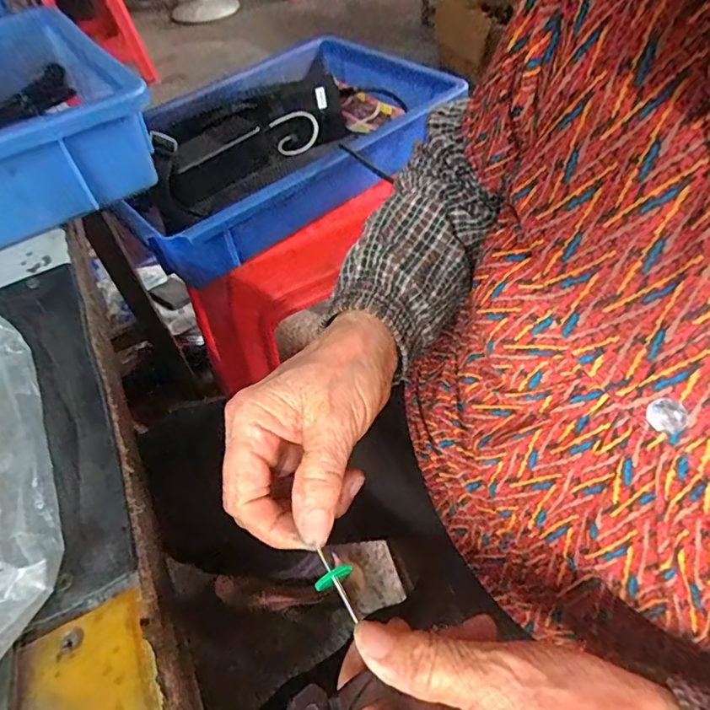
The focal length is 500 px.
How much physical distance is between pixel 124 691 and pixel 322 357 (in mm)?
151

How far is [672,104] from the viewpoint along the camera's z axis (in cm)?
16.8

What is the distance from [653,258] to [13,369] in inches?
12.11

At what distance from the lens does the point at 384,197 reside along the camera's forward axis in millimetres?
619

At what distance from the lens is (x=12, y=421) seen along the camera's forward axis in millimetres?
244

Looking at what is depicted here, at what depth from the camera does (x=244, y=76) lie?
709 mm

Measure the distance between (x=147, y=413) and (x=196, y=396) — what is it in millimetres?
109

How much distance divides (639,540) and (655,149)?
0.518ft

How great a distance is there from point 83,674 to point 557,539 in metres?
0.216

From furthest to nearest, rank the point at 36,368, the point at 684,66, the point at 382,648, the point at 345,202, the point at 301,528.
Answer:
the point at 345,202
the point at 36,368
the point at 301,528
the point at 382,648
the point at 684,66

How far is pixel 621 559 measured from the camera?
0.222 m

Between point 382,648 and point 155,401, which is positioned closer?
point 382,648

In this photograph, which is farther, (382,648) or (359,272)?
(359,272)

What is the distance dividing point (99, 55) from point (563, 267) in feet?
2.199

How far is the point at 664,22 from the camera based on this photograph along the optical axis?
0.164 meters

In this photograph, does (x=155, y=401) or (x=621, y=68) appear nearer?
(x=621, y=68)

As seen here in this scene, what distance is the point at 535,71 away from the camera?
0.231m

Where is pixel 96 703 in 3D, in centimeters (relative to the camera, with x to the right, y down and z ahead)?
(-9.3, 12.6, 17.9)

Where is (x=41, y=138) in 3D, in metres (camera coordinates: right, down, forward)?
(-0.207, -0.143, 0.328)

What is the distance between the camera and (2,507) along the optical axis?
21.2 centimetres

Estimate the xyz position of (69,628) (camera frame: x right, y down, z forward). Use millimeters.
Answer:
(-112, 108, 195)

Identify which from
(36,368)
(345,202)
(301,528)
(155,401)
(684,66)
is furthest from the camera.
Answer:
(155,401)

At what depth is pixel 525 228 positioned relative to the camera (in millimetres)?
219
